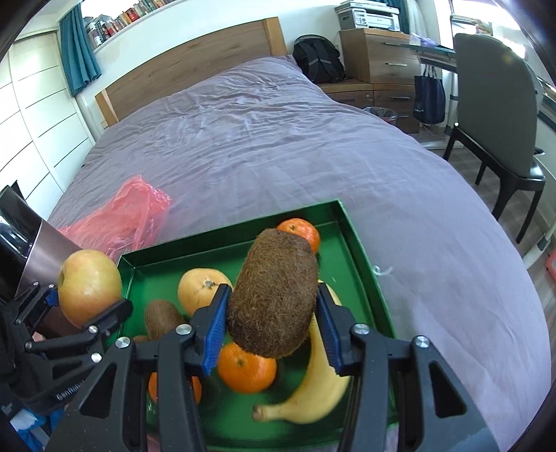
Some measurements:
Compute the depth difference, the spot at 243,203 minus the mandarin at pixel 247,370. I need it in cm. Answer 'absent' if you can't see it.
The gap is 16.4 cm.

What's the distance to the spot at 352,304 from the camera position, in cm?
It's roughly 16.9 cm from the lens.

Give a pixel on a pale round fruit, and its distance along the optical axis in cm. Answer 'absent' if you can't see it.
203,290, 17.2 cm

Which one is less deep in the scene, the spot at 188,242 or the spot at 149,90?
Looks like the spot at 188,242.

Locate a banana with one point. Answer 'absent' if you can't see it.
313,389

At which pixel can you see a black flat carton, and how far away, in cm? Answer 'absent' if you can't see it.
absent

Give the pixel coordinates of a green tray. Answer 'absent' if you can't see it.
358,250

